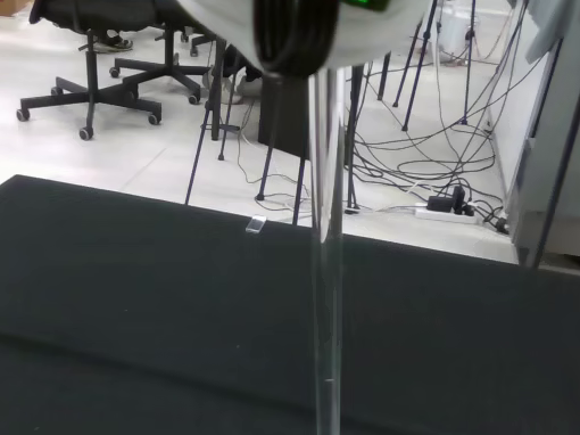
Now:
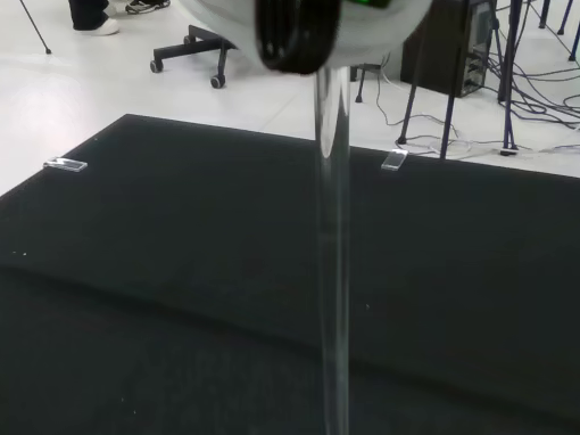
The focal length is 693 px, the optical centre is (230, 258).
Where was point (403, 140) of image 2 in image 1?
[261, 197]
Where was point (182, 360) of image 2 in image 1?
[85, 394]
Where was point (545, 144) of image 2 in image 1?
[382, 204]
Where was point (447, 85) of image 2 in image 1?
[299, 149]
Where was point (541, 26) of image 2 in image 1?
[379, 99]
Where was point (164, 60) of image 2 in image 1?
[31, 110]
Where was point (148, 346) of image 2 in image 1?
[55, 383]
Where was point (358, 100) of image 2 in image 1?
[221, 158]
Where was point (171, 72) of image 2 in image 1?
[38, 121]
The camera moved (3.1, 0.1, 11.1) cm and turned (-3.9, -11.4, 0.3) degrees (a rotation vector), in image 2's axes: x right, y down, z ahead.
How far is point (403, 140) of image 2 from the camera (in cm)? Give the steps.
Same point in image 1: (261, 197)
Lens distortion: small
Without the rotation = (261, 197) rotated by (3.9, 11.4, -0.3) degrees = (403, 146)
Disparity in y = 146 − 140 = 6 px, too small to triangulate
Depth by eye ≈ 257.1 cm
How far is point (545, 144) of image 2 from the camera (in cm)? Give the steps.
Same point in image 1: (382, 204)
Lens distortion: small
Without the rotation = (382, 204) rotated by (3.9, 11.4, -0.3) degrees = (537, 150)
Disparity in x = 537 − 545 = -8 px, too small to triangulate
Depth by eye ≈ 252.8 cm
